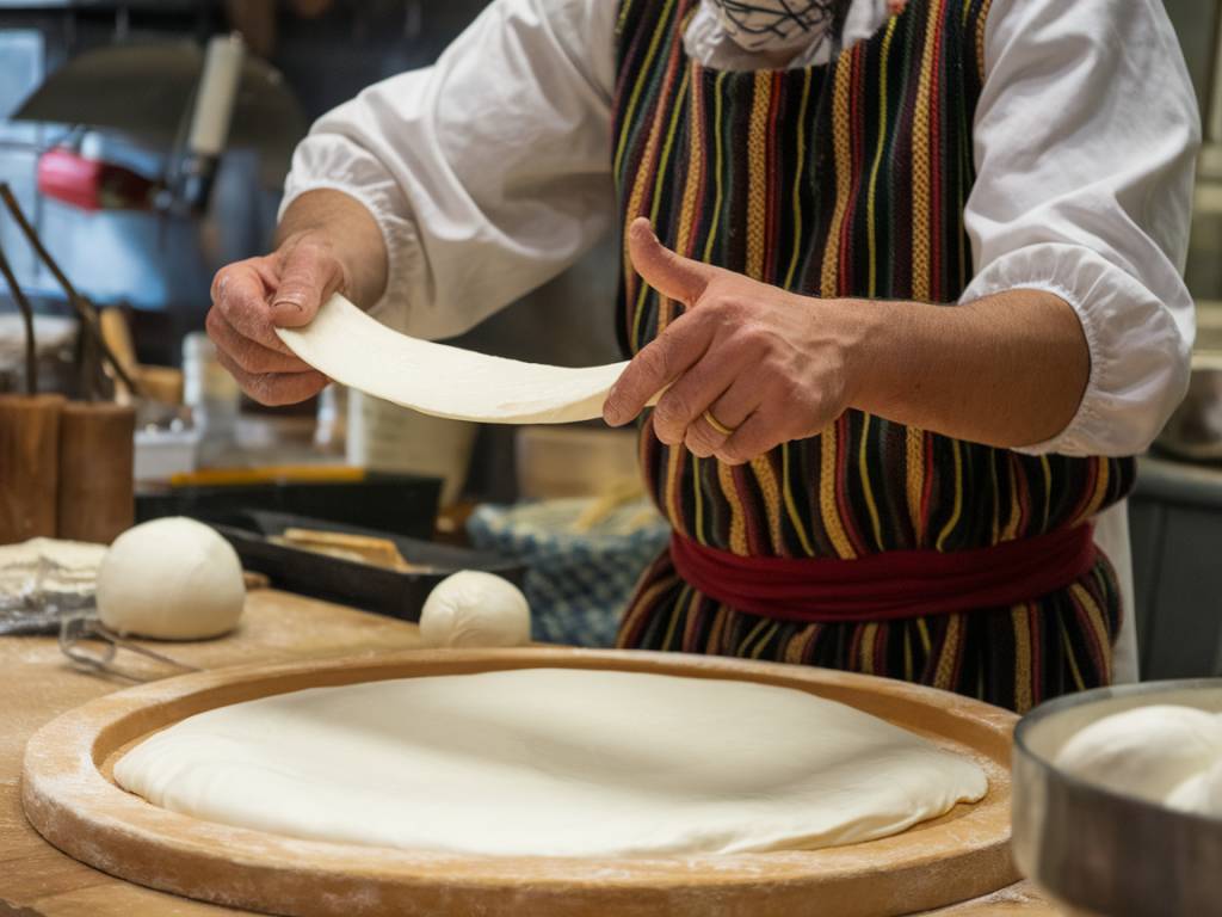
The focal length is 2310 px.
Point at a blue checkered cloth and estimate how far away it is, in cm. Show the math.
Position in the image: (574, 562)
Edge pixels: (467, 528), (635, 582)
Apparent size = sqrt((635 - 467)^2 + (582 - 528)^2) = 176 px
Actual size: about 18.5 cm
Depth = focal length * actual size / apparent size = 2310 * 18.5 / 176 = 242.8 cm
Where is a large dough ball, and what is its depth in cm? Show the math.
Position in the image: (170, 580)
Edge pixels: (98, 580), (244, 583)
Apparent size = sqrt((244 - 98)^2 + (583 - 580)^2) = 146 px
Actual size: about 10.5 cm
Depth = focal length * actual size / apparent size = 2310 * 10.5 / 146 = 166.1 cm
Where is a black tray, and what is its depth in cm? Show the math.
Position in the image: (349, 571)
Edge pixels: (195, 515), (519, 583)
Apparent size = sqrt((519 - 195)^2 + (583 - 515)^2) = 331 px
Actual size: about 26.8 cm
Depth = focal length * actual size / apparent size = 2310 * 26.8 / 331 = 187.0 cm
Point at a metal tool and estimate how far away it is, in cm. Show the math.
Position in the image: (105, 648)
Edge pixels: (60, 633), (199, 670)
Apparent size = sqrt((199 - 60)^2 + (670 - 633)^2) = 144 px
Actual size: about 10.1 cm
Depth = focal length * actual size / apparent size = 2310 * 10.1 / 144 = 162.0 cm
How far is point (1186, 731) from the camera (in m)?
1.00
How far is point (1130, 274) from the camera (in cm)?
142.0
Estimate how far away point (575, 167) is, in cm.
177.6
